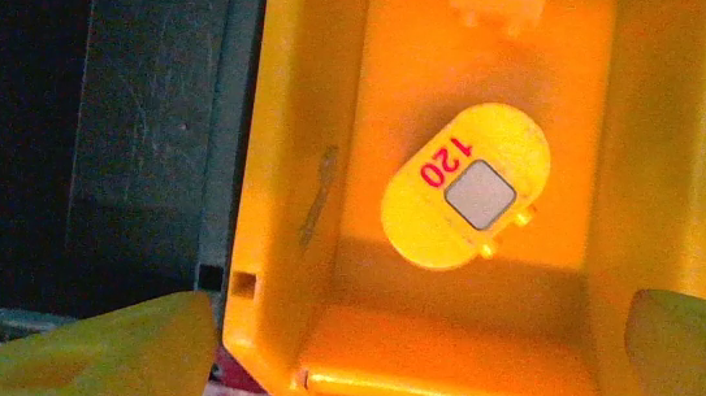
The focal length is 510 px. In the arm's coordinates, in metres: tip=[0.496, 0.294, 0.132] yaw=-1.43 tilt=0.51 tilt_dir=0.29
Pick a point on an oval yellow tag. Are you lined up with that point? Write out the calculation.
Oval yellow tag: at (466, 188)
Where the gripper would land: (437, 242)
Gap right in the picture: about 0.010 m
Gap up in the picture: about 0.018 m
Picture right, in the arm's axes = (cos(yaw), sin(yaw)) = (cos(-1.43), sin(-1.43)) = (0.140, -0.990)
Picture up, in the arm's axes = (-sin(yaw), cos(yaw)) = (0.990, 0.140)
Move = gap right * picture right + gap up * picture up = 0.010 * (0.140, -0.990) + 0.018 * (0.990, 0.140) = (0.019, -0.007) m
Target = tip + move = (0.496, 0.294) + (0.019, -0.007) = (0.515, 0.287) m
Distance to move = sqrt(0.019^2 + (-0.007)^2) = 0.02025 m
Lined up (within 0.02 m)? 0.02025 >= 0.02, so no
